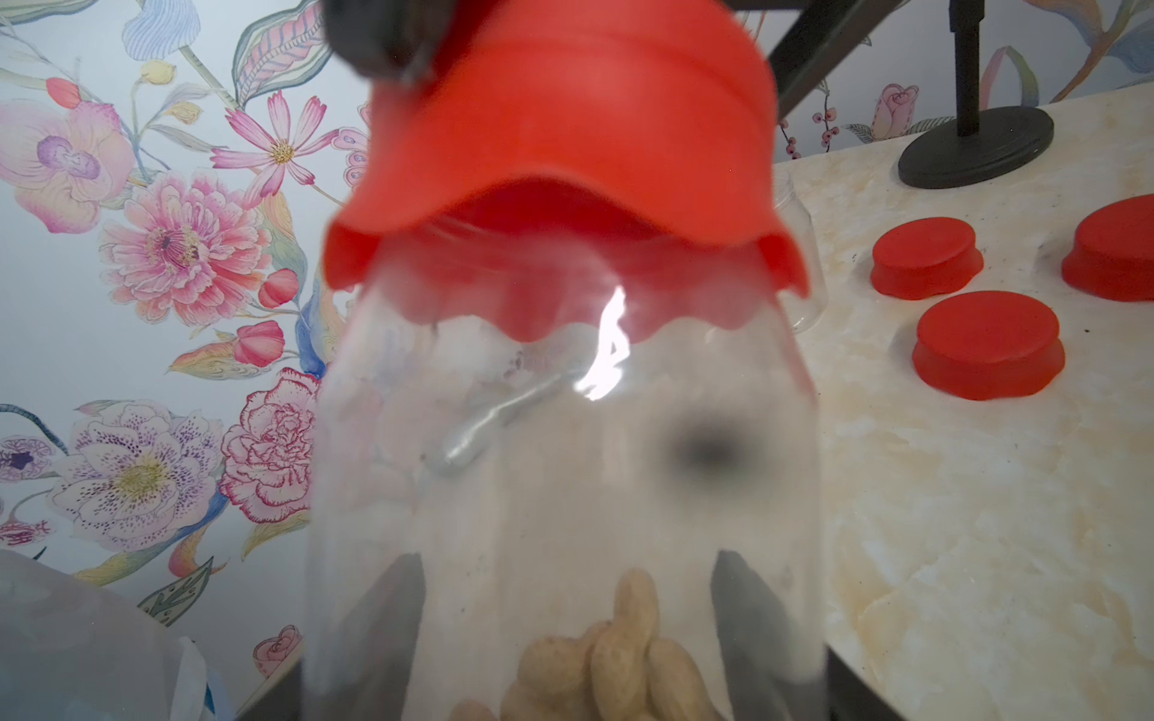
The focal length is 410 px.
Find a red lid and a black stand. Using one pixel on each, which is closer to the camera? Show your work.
Red lid: at (987, 351), depth ≈ 25.3 cm
Black stand: at (992, 141), depth ≈ 39.3 cm
Compare the depths: 25.3 < 39.3
Answer: red lid
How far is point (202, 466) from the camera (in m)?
0.377
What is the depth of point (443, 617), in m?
0.182
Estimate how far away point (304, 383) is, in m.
0.416
